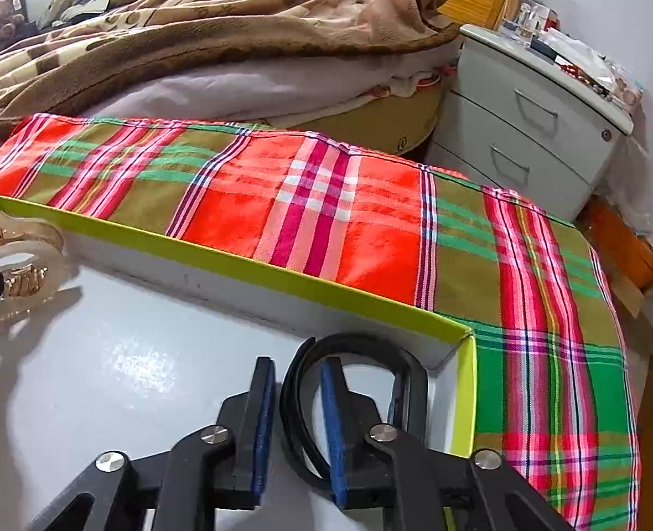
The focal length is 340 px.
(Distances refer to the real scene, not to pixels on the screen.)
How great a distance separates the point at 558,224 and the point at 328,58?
16.37 inches

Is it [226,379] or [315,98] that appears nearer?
[226,379]

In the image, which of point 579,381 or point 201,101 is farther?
point 201,101

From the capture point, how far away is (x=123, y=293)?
14.0 cm

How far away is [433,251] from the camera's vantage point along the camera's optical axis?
0.600 ft

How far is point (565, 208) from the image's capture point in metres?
0.586

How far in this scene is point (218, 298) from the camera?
0.460 ft

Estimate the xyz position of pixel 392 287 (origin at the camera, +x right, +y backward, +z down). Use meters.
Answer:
(0.032, -0.166, 0.011)

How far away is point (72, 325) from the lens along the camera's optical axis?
0.125 m

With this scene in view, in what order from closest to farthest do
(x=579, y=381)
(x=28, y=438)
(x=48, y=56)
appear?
1. (x=28, y=438)
2. (x=579, y=381)
3. (x=48, y=56)

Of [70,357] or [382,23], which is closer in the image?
[70,357]

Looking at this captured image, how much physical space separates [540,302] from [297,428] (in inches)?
6.16

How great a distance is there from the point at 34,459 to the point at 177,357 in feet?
0.273

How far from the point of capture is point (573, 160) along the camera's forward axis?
20.72 inches

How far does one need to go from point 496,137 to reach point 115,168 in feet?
2.321

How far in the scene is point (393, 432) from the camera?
7.7cm

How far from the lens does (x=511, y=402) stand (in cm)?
13.7

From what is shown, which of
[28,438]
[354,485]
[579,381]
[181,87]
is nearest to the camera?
[354,485]

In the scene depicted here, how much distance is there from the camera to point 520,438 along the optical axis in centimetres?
12.5

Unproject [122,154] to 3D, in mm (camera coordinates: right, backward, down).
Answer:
(-147, -208, -84)

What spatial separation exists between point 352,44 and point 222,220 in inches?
18.05

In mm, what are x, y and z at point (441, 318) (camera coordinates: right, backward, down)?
(43, -121, 19)

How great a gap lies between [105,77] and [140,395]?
0.448 m
